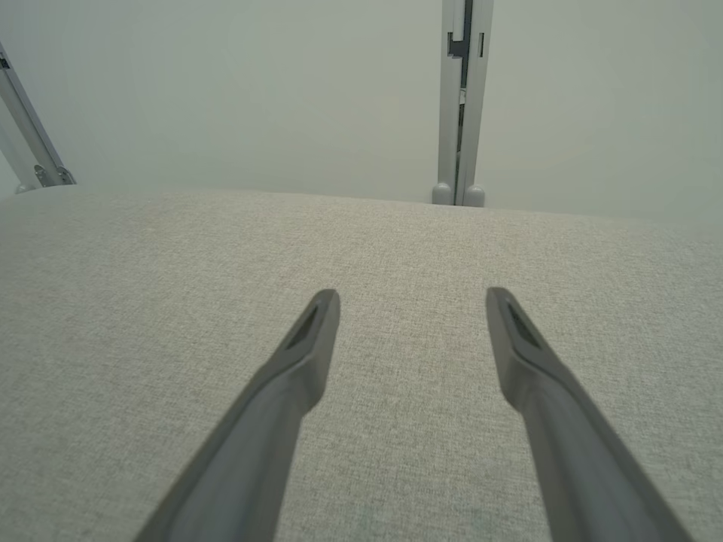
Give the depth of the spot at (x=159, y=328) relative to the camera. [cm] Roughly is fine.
Estimated at 27 centimeters.
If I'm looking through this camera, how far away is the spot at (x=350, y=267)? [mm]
Estimated at 306 millimeters.
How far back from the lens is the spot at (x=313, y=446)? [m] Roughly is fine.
0.19 meters, roughly.
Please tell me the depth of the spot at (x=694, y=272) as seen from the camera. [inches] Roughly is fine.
11 inches, roughly.
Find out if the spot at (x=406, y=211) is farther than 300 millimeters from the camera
Yes
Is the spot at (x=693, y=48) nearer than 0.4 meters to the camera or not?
No
